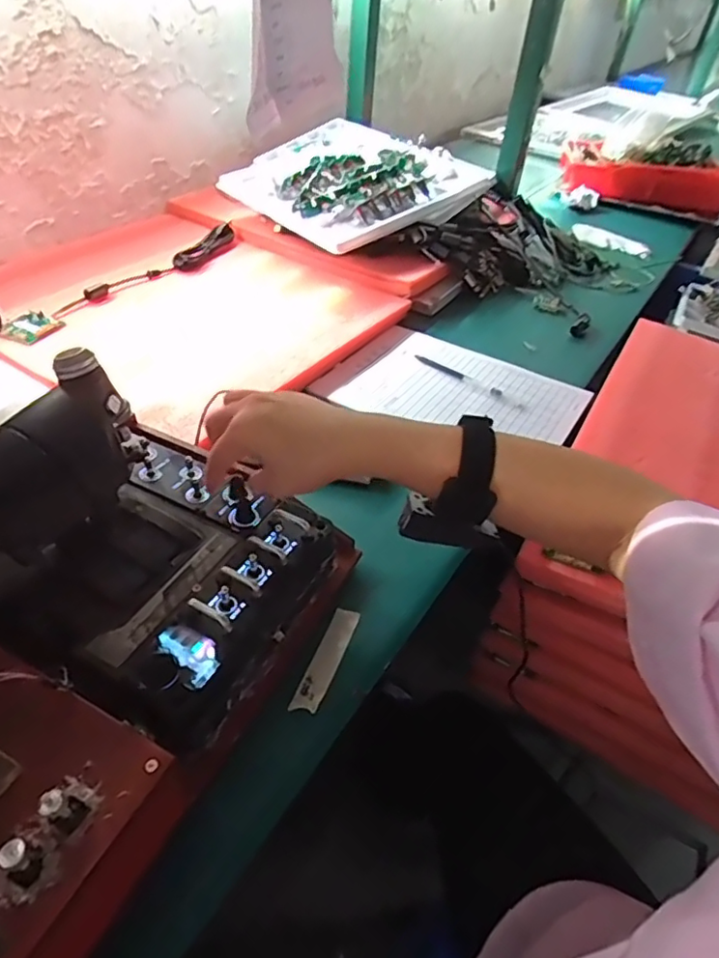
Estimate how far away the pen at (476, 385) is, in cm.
74.3
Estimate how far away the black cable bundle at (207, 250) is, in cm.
90.2
